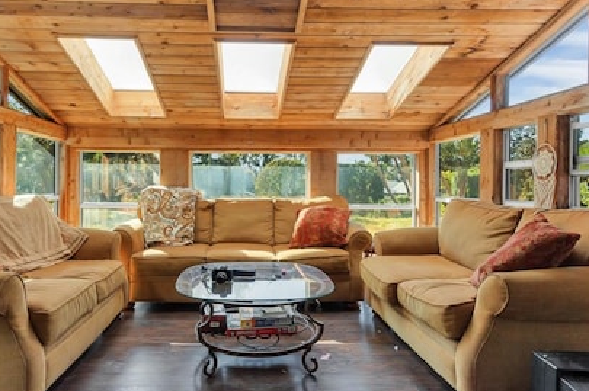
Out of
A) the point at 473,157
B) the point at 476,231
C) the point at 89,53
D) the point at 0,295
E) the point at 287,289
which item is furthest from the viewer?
the point at 473,157

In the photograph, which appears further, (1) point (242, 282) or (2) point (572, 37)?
(2) point (572, 37)

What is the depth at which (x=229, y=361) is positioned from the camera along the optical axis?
2598 mm

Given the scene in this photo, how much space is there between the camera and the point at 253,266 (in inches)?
126

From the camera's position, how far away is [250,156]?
208 inches

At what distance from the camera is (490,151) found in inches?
171

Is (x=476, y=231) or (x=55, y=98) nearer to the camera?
(x=476, y=231)

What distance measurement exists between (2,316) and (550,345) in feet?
8.01

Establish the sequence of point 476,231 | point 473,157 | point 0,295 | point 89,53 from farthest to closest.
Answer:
point 473,157 > point 89,53 > point 476,231 > point 0,295

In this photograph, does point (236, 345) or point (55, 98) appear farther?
point (55, 98)

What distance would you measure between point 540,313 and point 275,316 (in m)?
1.28

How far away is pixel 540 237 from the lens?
2246mm

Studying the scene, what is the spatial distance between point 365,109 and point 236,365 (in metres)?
3.36

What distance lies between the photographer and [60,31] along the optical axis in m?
3.35

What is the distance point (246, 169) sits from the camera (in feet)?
17.3

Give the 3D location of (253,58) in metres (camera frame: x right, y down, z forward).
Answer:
(-0.41, -1.32, 4.22)

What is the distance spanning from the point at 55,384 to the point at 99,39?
2.84 m

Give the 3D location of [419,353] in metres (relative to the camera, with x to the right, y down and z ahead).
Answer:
(0.70, 0.90, 2.62)

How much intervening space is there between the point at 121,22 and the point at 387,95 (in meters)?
2.94

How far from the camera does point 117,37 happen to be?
346 cm

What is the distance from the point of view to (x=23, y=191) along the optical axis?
422cm

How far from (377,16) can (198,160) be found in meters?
2.70

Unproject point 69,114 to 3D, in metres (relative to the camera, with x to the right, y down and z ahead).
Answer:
(-2.50, -0.90, 4.66)
